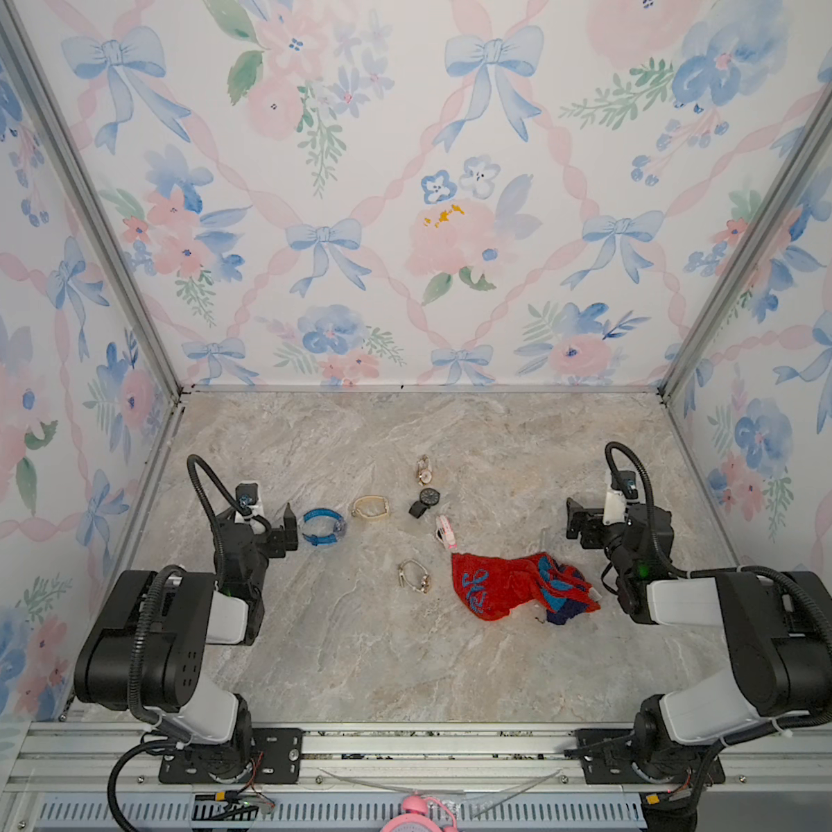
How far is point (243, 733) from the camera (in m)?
0.67
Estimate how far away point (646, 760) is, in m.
0.69
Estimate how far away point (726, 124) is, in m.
0.83
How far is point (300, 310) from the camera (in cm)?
110.9
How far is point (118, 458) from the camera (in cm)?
106.2
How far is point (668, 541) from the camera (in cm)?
71.9
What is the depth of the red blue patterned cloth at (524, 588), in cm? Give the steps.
Edge pixels: (455, 588), (594, 588)
Physical size ~ 23.3 cm
Size in the image = 594 - 455 = 139 px
Focal length ~ 520 px
Depth = focal length * physical size / size in the image = 520 * 23.3 / 139 = 87.2 cm
